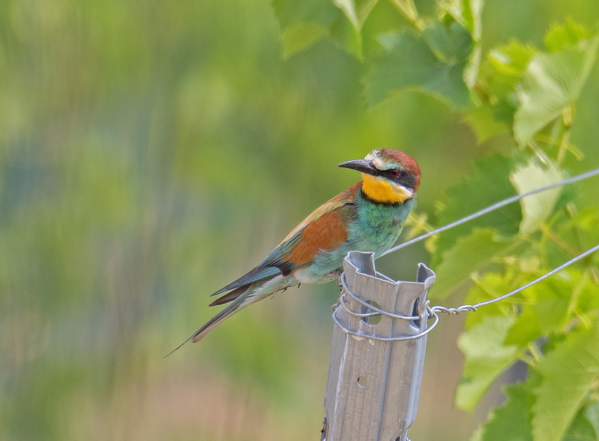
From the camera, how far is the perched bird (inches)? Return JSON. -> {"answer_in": 25.3}
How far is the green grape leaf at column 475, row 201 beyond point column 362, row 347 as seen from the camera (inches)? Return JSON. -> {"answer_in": 7.1}
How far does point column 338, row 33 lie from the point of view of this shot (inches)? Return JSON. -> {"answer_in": 23.6}
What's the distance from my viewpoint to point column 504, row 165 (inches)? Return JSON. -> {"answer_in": 23.8}
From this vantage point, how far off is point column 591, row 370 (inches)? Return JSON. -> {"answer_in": 22.4}
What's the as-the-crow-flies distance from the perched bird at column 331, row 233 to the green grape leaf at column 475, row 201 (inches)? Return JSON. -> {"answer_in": 4.3}
